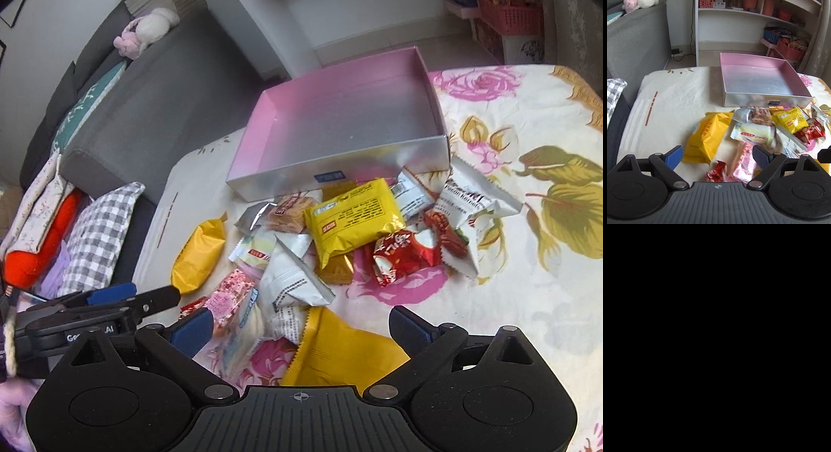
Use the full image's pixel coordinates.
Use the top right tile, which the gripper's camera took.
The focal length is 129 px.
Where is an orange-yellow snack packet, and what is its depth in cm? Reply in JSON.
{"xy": [705, 136], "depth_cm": 20.3}
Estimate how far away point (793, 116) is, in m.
0.251
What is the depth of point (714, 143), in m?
0.211
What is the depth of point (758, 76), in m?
0.382
